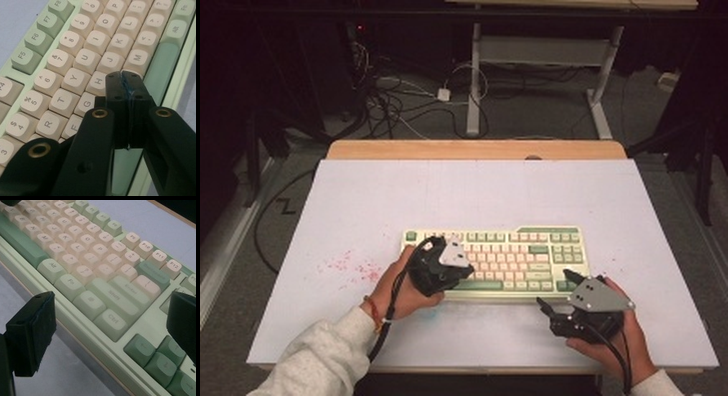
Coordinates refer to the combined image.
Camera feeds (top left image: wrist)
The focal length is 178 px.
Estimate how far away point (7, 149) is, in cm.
11.6
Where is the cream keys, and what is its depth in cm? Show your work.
Position in the image: (73, 77)
Edge pixels: (66, 76), (85, 86)
Span in pixels = √((85 - 66)² + (86 - 76)²) = 21 px
True span ≈ 1.6 cm
Distance from the camera = focal length × true span / span in pixels = 178 × 1.6 / 21 = 13.6 cm
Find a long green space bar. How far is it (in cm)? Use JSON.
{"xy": [161, 64], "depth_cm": 13.1}
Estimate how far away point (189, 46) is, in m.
0.141
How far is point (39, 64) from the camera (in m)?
0.143
